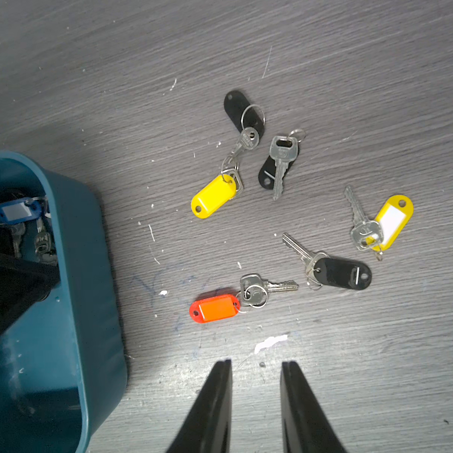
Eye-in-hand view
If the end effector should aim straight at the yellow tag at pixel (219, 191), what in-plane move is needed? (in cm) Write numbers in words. left four centimetres, up one centimetre
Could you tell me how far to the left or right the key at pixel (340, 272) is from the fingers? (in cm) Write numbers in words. right seven centimetres
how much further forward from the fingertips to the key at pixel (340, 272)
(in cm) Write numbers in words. twelve centimetres
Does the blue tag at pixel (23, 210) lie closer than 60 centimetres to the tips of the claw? yes
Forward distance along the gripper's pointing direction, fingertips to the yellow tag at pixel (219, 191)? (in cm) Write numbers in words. sixteen centimetres
